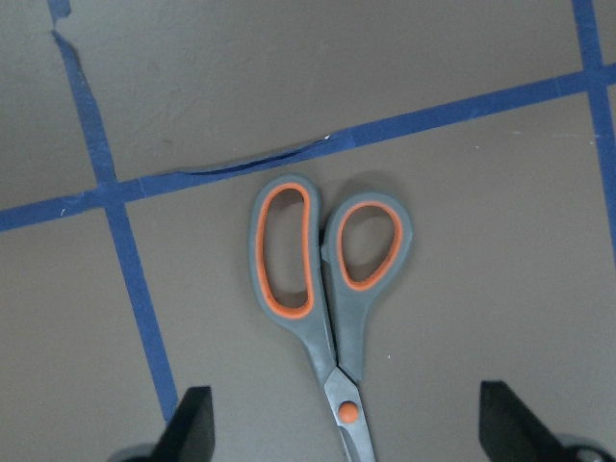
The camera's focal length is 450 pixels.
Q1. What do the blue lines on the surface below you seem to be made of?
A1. Adhesive tape.

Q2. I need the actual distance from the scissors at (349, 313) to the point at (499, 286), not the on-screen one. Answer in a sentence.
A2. Between the scissors at (349, 313) and the point at (499, 286), the distance is 0.078 metres.

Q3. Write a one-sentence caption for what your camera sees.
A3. A pair of scissors with grey and orange handles lies on a grey surface marked with blue lines.

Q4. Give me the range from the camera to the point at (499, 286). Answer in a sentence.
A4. From the lens, the point at (499, 286) is about 0.225 metres away.

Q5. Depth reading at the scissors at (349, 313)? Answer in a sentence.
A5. The range from the camera to the scissors at (349, 313) is 0.214 metres.

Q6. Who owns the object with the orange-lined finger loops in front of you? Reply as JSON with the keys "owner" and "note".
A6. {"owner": null, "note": "I can't tell who owns it from the photo."}

